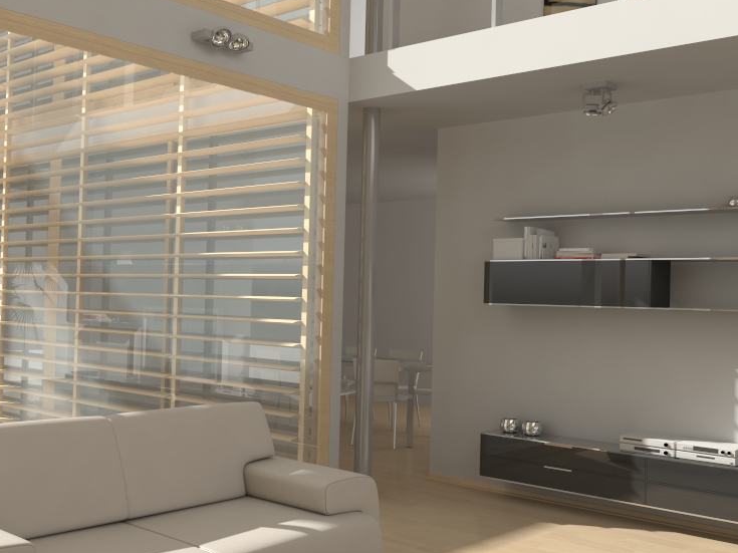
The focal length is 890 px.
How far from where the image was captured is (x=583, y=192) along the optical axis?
6.11m

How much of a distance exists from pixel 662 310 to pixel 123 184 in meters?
3.41

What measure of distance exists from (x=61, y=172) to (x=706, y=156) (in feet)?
12.5

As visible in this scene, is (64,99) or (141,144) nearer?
(64,99)

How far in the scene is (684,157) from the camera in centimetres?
567

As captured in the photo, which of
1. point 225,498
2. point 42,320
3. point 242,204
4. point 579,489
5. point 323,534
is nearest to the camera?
point 323,534

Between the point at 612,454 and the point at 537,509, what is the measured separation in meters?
0.69

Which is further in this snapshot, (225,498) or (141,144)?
(141,144)

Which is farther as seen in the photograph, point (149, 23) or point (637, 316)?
point (637, 316)

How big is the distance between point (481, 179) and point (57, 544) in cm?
429

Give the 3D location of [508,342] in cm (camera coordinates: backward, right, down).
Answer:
(-644, 100, 48)

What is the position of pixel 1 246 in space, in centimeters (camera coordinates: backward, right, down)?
(-418, -174, -14)

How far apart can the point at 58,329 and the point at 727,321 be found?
387cm

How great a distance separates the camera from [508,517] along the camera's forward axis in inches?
224

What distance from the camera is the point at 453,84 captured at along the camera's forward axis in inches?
217

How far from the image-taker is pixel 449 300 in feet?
22.3

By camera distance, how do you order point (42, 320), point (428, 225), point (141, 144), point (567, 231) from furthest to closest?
point (428, 225) > point (567, 231) > point (141, 144) > point (42, 320)

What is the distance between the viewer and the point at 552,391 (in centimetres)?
620

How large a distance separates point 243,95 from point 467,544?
2925 mm

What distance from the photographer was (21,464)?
3.35 metres

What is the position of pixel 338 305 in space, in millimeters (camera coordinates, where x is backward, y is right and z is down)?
(-5989, -203, 196)

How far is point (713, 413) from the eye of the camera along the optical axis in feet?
18.0

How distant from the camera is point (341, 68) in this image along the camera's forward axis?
19.7ft
